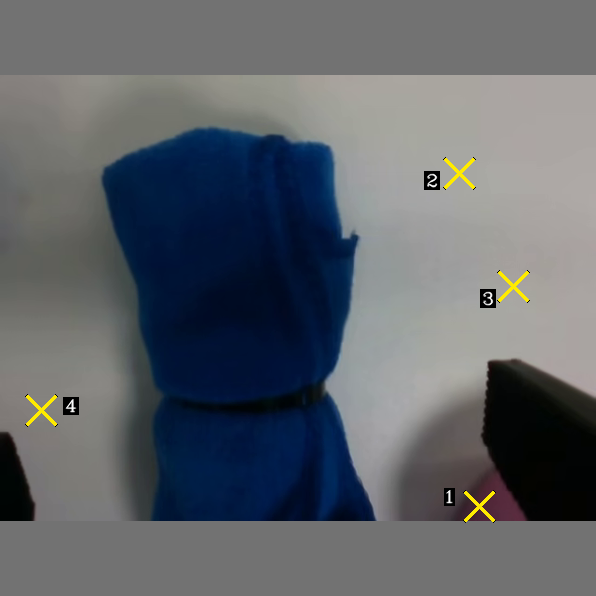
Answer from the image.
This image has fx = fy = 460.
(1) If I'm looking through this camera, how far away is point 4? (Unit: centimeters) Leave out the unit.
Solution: 16.9
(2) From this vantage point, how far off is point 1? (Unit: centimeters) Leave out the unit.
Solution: 18.6
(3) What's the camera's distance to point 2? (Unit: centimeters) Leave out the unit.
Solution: 16.6
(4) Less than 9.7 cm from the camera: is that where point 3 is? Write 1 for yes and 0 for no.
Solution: 0
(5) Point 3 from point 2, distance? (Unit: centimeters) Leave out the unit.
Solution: 4.7
